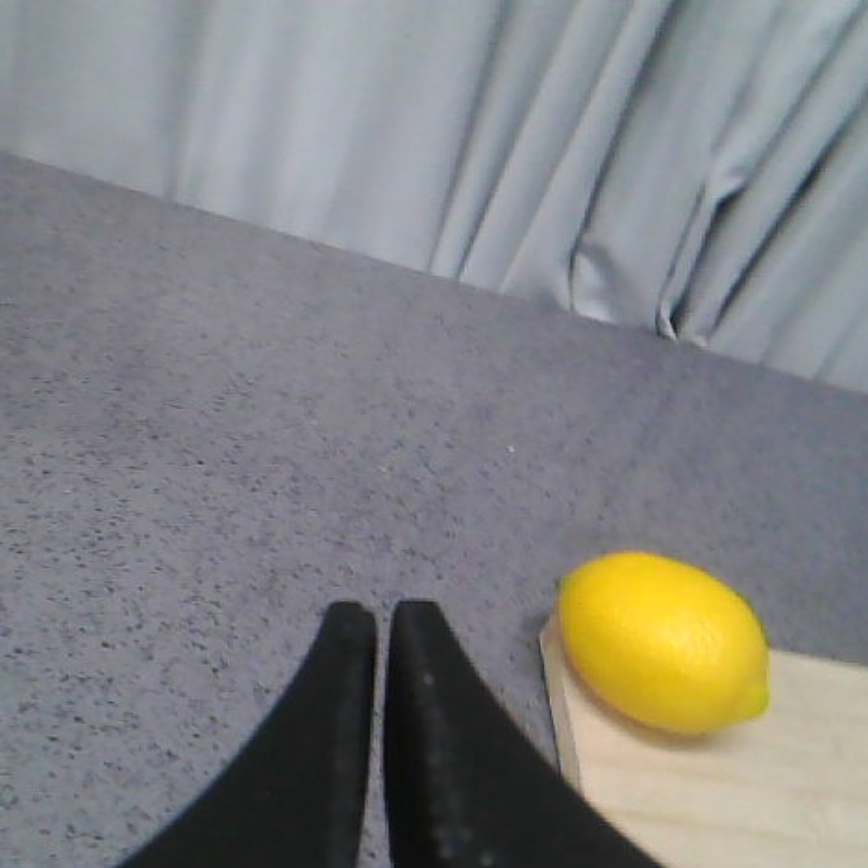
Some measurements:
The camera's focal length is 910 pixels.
### How far is the lemon at <663, 639> from my fingertips, in centimetres?
26.8

